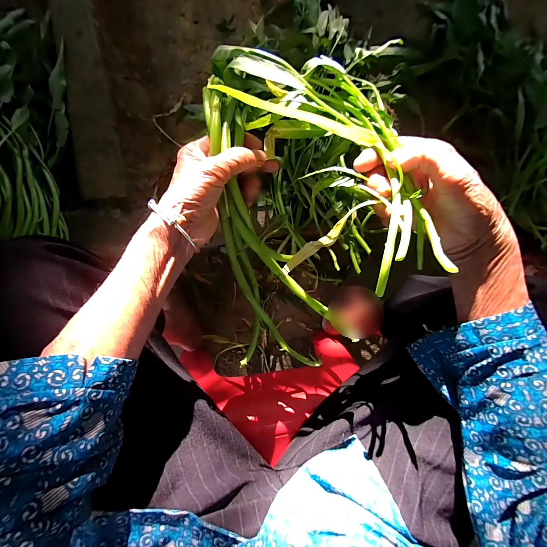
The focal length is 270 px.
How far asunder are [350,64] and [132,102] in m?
0.441

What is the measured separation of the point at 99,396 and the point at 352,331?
0.522m

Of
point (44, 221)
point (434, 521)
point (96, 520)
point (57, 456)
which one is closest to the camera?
point (57, 456)

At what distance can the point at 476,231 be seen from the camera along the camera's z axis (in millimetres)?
224

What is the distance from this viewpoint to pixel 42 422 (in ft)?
0.580

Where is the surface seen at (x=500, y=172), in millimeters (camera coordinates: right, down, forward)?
(541, -241, 651)

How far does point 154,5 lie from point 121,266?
2.182ft

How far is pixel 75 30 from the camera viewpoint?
497 mm

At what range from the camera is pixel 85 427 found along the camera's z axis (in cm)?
18.9

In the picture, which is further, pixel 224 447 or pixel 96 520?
pixel 224 447

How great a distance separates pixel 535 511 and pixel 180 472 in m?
0.297

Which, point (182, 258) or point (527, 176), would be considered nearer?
point (182, 258)

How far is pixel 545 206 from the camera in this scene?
629 mm

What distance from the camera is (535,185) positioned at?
0.621 metres

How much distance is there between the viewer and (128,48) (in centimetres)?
55.2

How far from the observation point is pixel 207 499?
26.9 centimetres

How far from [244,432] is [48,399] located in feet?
0.838

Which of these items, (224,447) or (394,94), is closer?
(224,447)

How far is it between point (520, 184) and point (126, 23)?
3.038 feet

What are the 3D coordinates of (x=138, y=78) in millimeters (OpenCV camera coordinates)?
(-271, -392, 548)

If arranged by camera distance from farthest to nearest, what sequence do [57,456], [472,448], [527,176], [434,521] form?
[527,176]
[434,521]
[472,448]
[57,456]

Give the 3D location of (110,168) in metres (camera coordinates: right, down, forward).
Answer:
(-0.314, -0.202, 0.524)

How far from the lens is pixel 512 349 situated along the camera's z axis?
223mm
